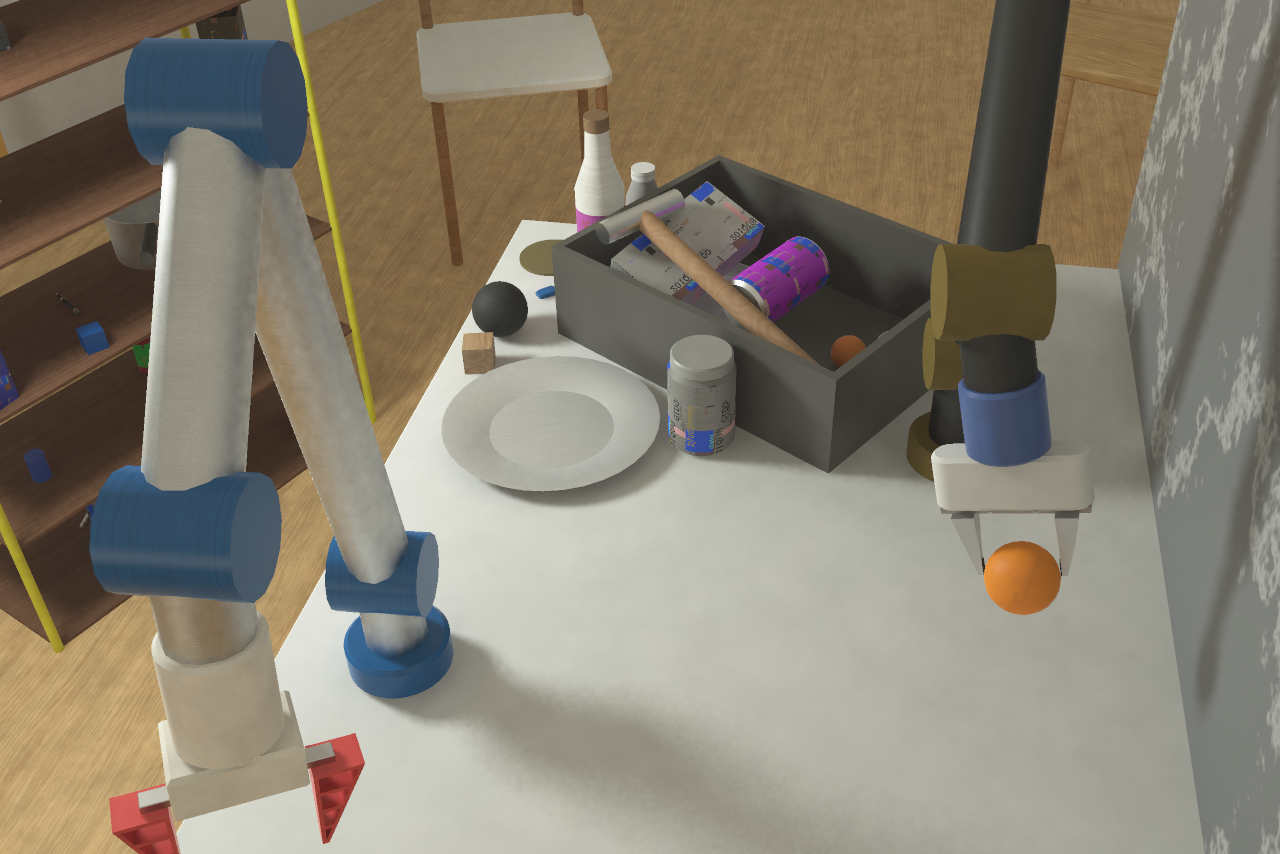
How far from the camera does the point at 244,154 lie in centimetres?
71.4

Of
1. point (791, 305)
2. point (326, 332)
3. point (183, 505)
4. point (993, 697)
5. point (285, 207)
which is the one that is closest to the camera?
point (183, 505)

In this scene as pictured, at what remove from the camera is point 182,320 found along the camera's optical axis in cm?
69.5

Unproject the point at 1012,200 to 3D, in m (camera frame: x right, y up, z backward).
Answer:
(0.270, 0.164, -0.941)

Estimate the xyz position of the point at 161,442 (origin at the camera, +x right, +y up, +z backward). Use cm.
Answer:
(-25.5, -0.8, -69.0)

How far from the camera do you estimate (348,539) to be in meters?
1.012

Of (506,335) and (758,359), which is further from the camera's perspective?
(506,335)

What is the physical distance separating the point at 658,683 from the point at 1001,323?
43.4cm

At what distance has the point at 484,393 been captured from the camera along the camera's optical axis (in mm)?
1452

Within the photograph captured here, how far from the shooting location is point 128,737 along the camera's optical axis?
2095mm

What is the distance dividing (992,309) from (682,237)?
24.73 inches

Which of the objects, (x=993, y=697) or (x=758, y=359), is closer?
(x=993, y=697)

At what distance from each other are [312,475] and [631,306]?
559 millimetres

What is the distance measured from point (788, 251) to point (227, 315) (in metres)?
0.861

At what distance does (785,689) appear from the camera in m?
1.124

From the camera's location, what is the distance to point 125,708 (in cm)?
214.2

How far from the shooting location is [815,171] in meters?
3.567

